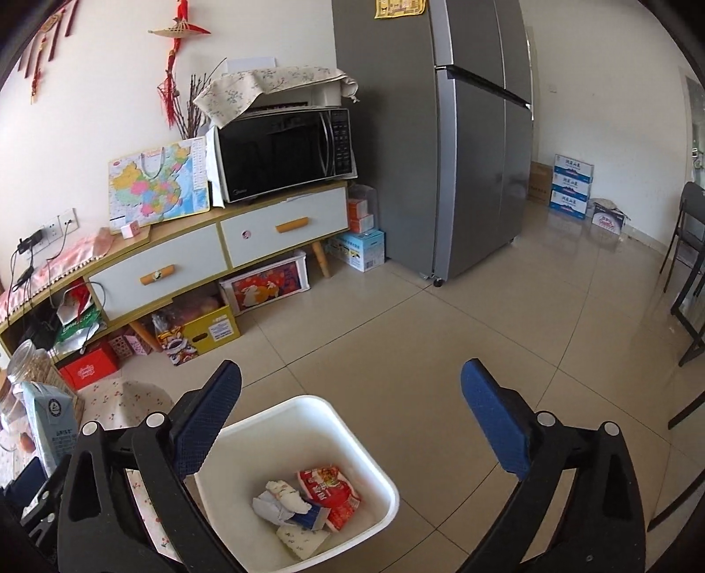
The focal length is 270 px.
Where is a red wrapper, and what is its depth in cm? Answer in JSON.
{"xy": [326, 486], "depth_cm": 42.7}
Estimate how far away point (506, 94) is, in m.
0.83
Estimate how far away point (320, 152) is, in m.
0.82
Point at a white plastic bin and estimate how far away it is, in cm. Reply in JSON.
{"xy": [299, 434], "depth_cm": 39.0}
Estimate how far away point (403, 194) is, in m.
0.99
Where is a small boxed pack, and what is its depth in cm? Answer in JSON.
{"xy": [363, 251], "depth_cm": 114.7}
